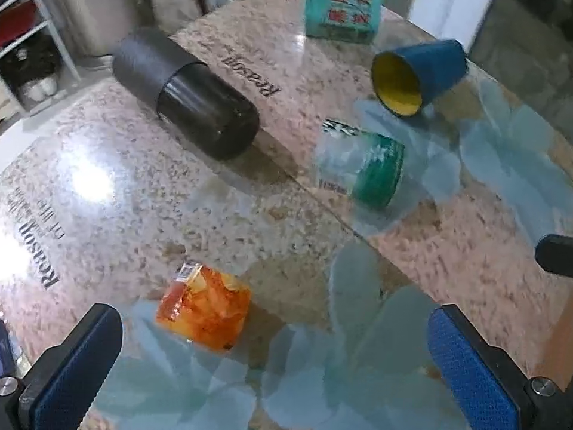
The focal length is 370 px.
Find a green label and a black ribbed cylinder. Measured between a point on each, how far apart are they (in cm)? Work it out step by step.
Green label: pixel (362, 167), depth ~ 30.2 cm
Black ribbed cylinder: pixel (186, 101), depth ~ 32.4 cm
Gap in the image plane ~ 16.9 cm
Depth gap = 32.4 - 30.2 = 2.2 cm
Total distance = sqrt(gap in the image plane**2 + depth gap**2) = sqrt(16.9**2 + 2.2**2) = 17.0 cm
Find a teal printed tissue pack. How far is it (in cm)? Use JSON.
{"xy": [341, 0], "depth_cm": 37.8}
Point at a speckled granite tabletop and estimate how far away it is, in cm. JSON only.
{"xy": [97, 188], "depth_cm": 35.6}
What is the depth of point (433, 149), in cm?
38.0
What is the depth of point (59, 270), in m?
0.32
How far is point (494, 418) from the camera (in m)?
0.07
